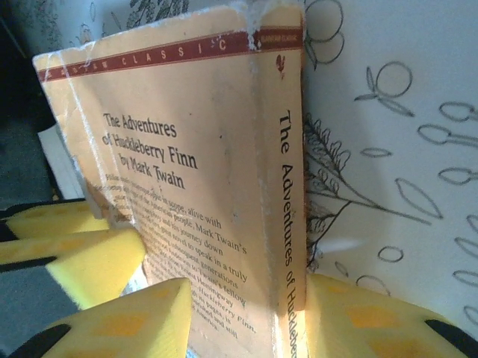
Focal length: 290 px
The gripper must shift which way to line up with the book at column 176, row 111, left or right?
Easy: left.
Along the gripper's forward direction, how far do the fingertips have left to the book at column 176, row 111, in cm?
1.1 cm.
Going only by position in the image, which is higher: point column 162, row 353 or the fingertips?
The fingertips are higher in the image.
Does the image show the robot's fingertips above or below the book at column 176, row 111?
The robot's fingertips appear below the book at column 176, row 111 in the image.
